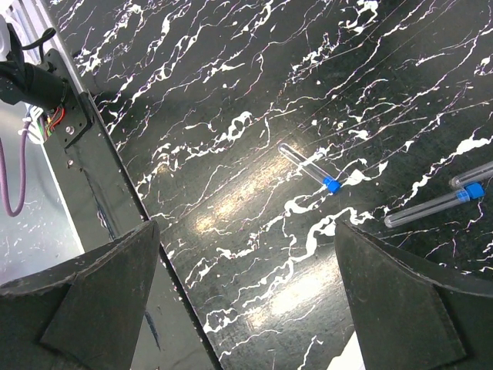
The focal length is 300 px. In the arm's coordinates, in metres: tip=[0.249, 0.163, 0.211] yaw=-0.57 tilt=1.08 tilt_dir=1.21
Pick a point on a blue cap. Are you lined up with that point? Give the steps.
Blue cap: at (474, 189)
Going straight down, the gripper lands at: (316, 234)
Error right in the picture ≈ 0.149 m
Error up in the picture ≈ 0.038 m
Picture right, in the arm's axes = (cos(yaw), sin(yaw)) = (cos(-0.57), sin(-0.57)) = (0.842, -0.540)
Picture up, in the arm's axes = (-sin(yaw), cos(yaw)) = (0.540, 0.842)
Move = error right * picture right + error up * picture up = 0.149 * (0.842, -0.540) + 0.038 * (0.540, 0.842) = (0.146, -0.048) m
Goal = tip + move = (0.249, 0.163) + (0.146, -0.048) = (0.395, 0.115) m
Length of the move = sqrt(0.146^2 + (-0.048)^2) = 0.154 m
Lined up (within 0.02 m)? 0.154 >= 0.02, so no
